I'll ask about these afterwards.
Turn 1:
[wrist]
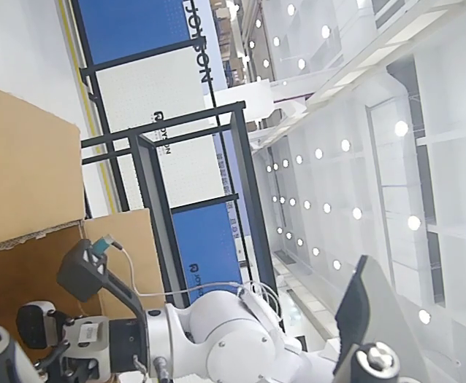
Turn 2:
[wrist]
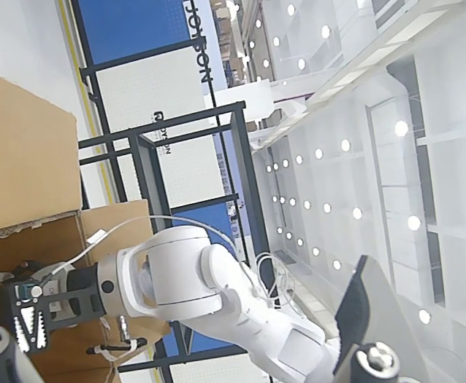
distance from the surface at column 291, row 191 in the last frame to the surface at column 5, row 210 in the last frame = 23.0 ft
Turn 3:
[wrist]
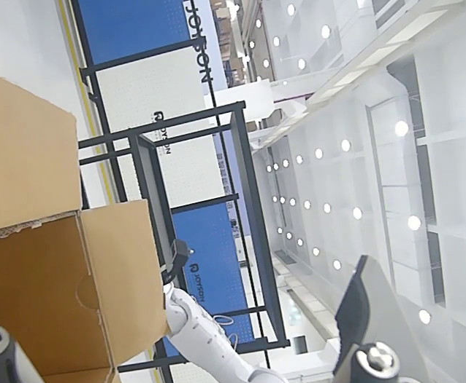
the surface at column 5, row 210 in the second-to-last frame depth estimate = 0.8 ft
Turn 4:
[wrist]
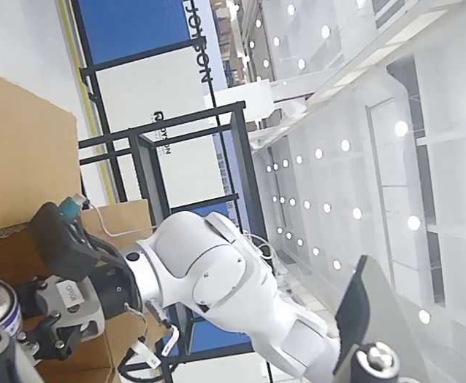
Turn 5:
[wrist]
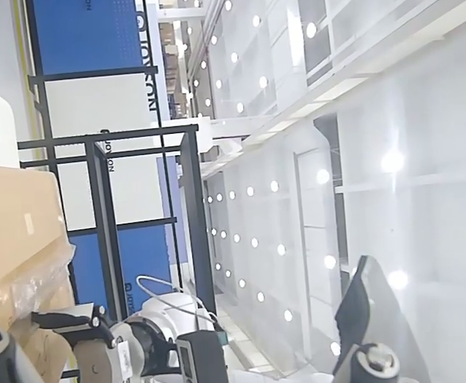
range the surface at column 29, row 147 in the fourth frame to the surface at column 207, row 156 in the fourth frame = 9.3 ft
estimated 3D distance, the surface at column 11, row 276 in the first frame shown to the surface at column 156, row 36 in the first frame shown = 10.0 ft
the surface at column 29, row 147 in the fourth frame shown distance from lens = 1.0 ft
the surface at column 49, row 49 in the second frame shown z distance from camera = 8.2 ft
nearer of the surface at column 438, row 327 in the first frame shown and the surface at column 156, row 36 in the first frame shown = The surface at column 156, row 36 in the first frame shown
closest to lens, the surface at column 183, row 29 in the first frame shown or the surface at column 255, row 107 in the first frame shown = The surface at column 183, row 29 in the first frame shown
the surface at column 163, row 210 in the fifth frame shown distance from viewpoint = 10.3 ft
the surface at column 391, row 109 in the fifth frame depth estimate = 15.6 ft
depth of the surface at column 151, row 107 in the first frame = 10.2 ft
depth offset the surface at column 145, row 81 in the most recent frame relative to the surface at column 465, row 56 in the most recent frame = -3.2 ft
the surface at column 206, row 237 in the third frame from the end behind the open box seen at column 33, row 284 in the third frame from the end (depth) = 8.8 ft
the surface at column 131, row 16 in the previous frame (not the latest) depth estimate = 10.1 ft
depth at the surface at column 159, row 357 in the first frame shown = 1.0 ft
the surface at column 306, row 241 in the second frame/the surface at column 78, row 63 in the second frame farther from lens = The surface at column 306, row 241 in the second frame
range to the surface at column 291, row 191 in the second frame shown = 23.4 ft
